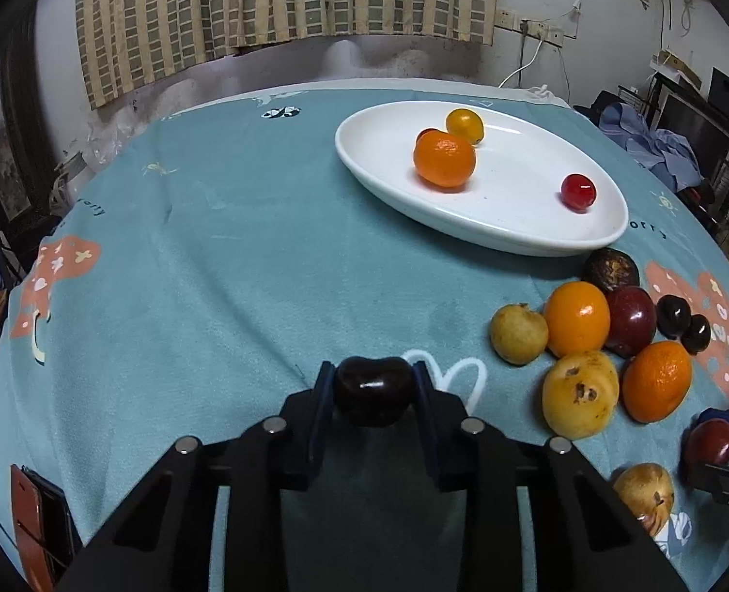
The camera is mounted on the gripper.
The scene depth at the yellow tomato located at x=465, y=124 is 24 centimetres.
The scene depth at the red cherry tomato located at x=578, y=192 is 19 centimetres.
The scene depth at the white oval plate located at x=517, y=233 is 13 centimetres.
